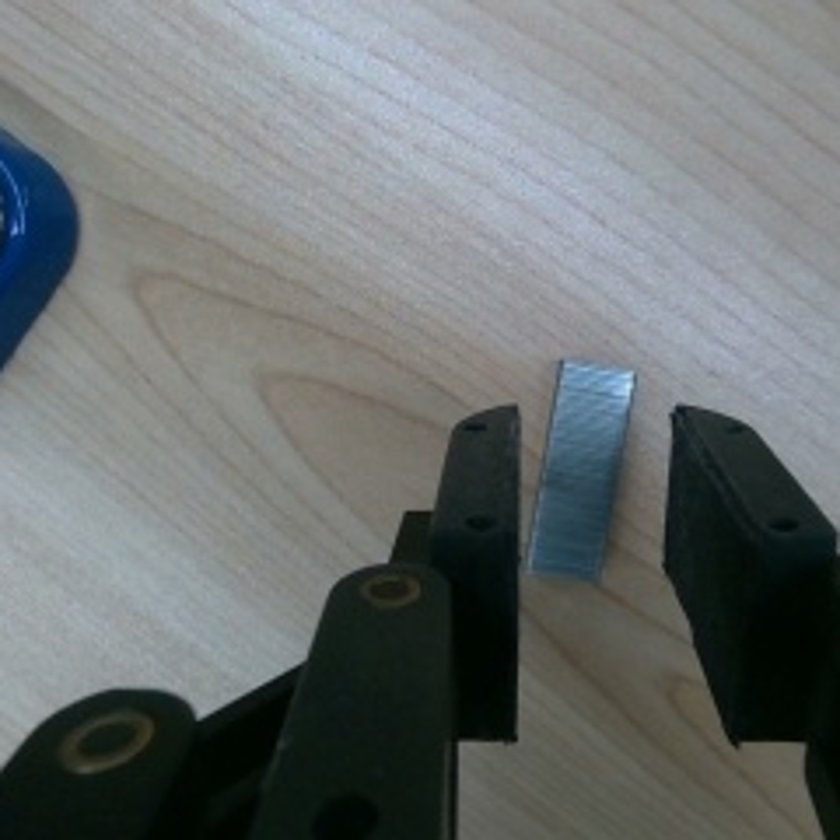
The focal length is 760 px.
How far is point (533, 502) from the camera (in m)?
0.13
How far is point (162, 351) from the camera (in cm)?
13.2
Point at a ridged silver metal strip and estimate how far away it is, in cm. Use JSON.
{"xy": [596, 390], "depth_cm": 12.3}
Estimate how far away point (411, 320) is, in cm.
13.1
